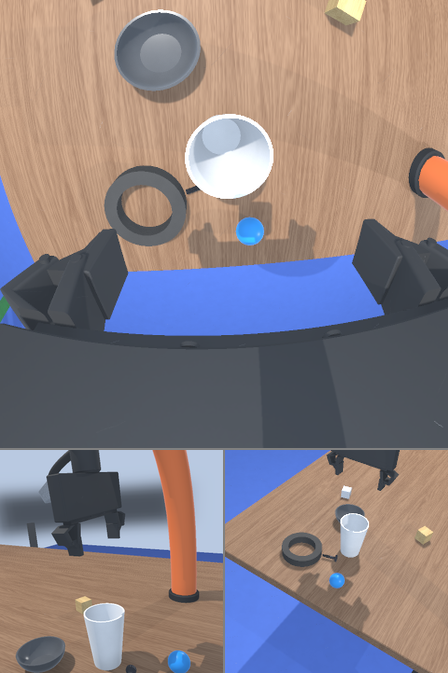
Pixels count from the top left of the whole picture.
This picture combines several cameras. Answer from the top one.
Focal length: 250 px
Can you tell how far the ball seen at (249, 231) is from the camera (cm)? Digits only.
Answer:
33.8
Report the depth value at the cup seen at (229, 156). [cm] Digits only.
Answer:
30.6
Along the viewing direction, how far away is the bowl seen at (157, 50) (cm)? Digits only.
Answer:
24.0
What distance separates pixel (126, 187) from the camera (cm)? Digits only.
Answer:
30.4
